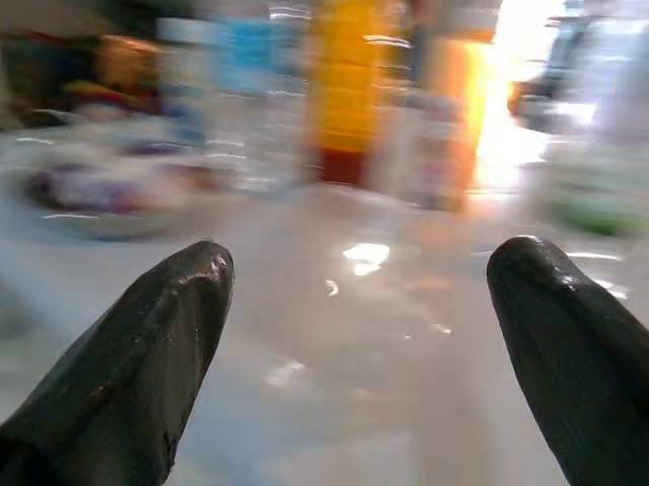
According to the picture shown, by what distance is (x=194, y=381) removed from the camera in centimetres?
7.6

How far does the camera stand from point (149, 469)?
0.063 meters

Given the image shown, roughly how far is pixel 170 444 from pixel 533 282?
0.073 m

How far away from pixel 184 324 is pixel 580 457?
69 millimetres

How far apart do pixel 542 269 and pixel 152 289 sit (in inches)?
2.88

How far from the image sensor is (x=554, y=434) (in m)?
0.072

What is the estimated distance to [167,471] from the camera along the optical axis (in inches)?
2.79

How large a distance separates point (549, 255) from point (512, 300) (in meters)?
0.012

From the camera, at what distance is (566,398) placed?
68mm

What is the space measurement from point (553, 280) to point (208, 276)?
65 millimetres

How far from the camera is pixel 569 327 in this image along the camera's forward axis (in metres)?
0.067

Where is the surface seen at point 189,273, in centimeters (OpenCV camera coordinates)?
(-2.5, 0.6, 7.6)

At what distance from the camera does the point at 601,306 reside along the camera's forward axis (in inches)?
2.63

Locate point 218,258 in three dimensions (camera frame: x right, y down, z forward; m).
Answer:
(-0.023, 0.004, 0.089)

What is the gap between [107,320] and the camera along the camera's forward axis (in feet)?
0.204

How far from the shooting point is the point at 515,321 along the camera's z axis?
8.2 centimetres

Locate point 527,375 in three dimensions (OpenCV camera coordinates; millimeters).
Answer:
(38, 25, 77)
